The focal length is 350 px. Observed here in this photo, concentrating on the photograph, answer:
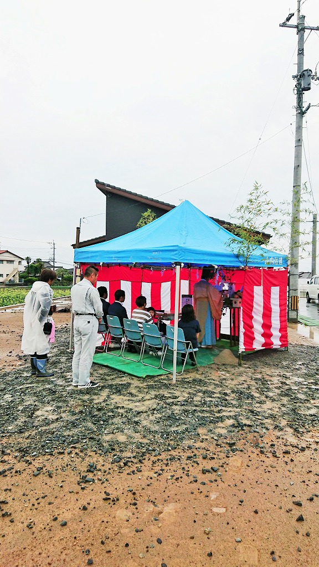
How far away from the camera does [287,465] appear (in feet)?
10.2

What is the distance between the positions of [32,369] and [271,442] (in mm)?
3747

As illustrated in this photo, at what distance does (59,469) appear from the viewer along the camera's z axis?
2994mm

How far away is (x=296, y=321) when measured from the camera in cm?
1312

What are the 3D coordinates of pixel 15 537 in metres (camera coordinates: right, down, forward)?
(-0.90, 1.58, 2.20)

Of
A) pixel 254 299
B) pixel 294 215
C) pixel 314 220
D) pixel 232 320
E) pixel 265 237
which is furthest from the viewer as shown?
pixel 314 220

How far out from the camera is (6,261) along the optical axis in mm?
64062

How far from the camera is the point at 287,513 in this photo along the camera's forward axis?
2.48 metres

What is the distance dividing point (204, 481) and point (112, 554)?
39.4 inches

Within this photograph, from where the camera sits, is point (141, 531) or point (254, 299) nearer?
point (141, 531)

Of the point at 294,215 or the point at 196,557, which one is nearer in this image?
the point at 196,557

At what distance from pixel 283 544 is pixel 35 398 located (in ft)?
11.0

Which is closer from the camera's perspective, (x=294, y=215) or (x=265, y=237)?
(x=294, y=215)

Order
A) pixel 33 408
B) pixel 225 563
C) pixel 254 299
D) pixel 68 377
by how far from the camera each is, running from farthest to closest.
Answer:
1. pixel 254 299
2. pixel 68 377
3. pixel 33 408
4. pixel 225 563

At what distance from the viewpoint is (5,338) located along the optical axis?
30.0 ft

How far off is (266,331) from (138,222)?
1056 cm

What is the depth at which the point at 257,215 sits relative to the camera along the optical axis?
6770mm

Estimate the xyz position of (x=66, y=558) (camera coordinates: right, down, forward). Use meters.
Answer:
(-0.54, 1.60, 2.05)

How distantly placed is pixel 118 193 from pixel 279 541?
16.0 meters

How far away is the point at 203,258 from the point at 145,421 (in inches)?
106

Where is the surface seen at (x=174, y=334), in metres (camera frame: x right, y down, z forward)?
(0.23, 0.77, 5.32)

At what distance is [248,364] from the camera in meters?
6.65

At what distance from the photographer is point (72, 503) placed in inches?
99.7
